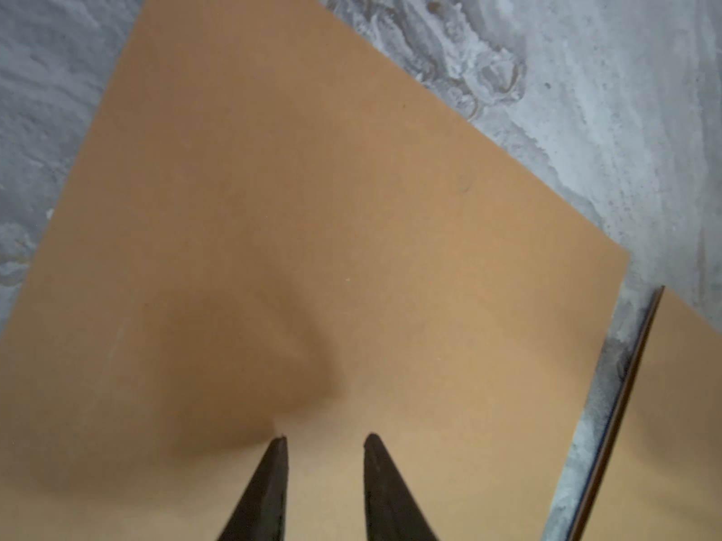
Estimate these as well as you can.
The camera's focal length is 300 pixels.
The surface at (x=110, y=511) vs the surface at (x=558, y=52), which is nearer the lens? -> The surface at (x=110, y=511).
Range to the surface at (x=164, y=38)? -> Around 8.1 cm.
Between the surface at (x=176, y=438) and the surface at (x=667, y=115), how much farther out is the latter? -> Around 10.3 cm.
